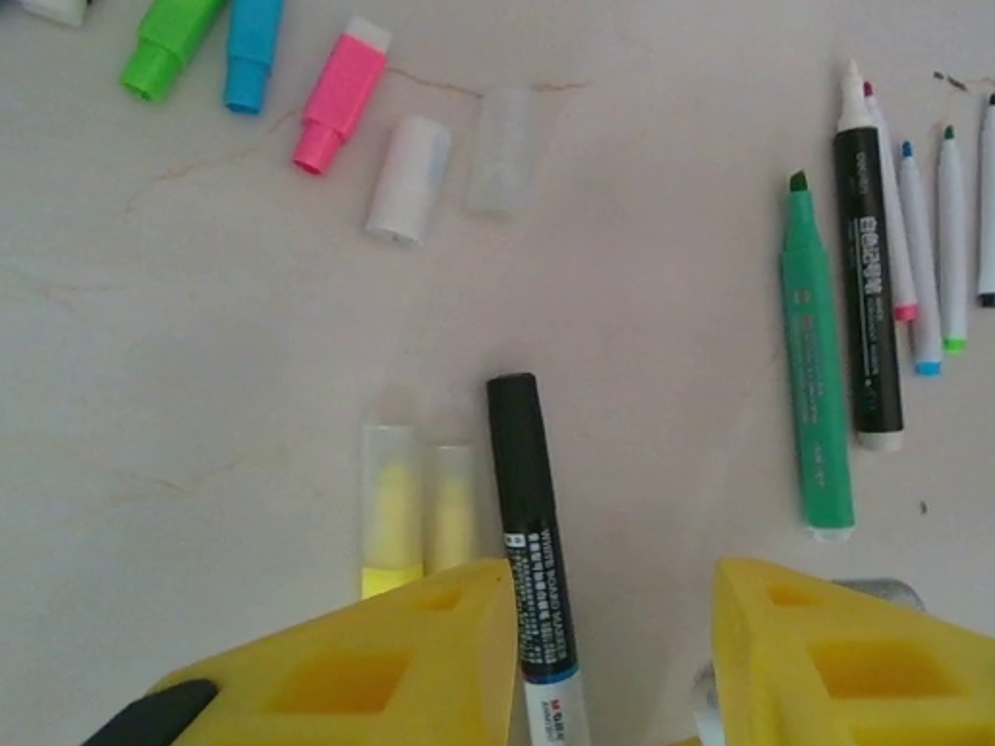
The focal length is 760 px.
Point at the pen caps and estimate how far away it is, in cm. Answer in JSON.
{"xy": [341, 93], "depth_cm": 18.9}
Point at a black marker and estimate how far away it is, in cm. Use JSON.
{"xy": [870, 286], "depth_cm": 26.2}
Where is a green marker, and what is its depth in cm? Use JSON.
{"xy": [814, 364], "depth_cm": 25.2}
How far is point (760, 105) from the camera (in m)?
0.260
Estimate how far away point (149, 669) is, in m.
0.173
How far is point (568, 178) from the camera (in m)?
0.227
